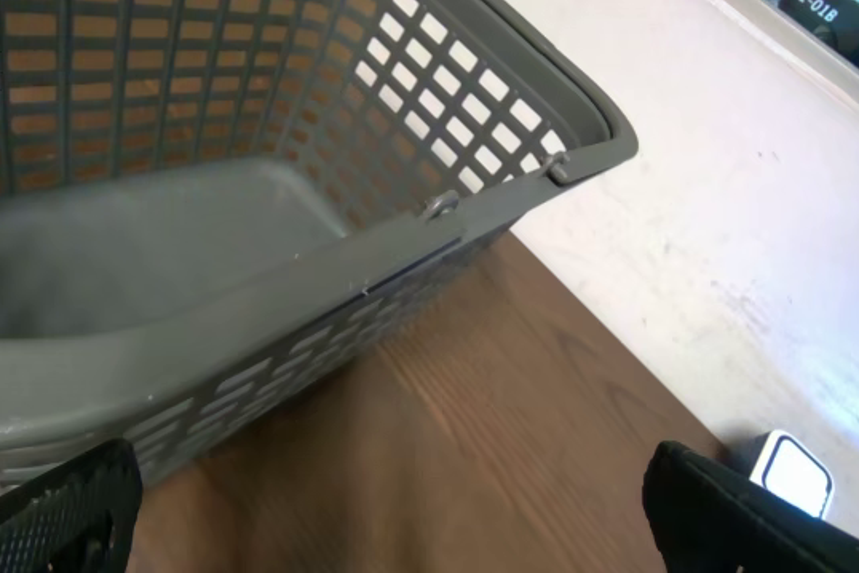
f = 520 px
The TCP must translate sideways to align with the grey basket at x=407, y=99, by one centimetre to the right.
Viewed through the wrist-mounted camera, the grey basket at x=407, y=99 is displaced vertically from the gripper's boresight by two centimetres up.
